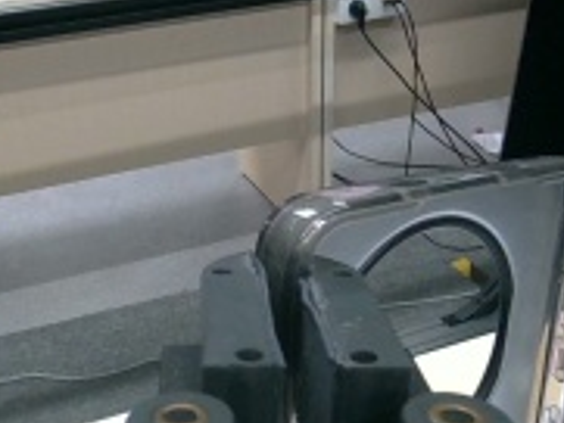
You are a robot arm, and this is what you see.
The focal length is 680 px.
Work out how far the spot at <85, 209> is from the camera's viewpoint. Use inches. 85.4
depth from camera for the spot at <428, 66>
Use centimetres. 176.2
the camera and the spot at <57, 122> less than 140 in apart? yes
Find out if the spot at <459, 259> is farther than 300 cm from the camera no
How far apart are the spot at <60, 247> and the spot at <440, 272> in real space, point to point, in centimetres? 108.0
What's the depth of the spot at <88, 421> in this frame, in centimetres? 133.5
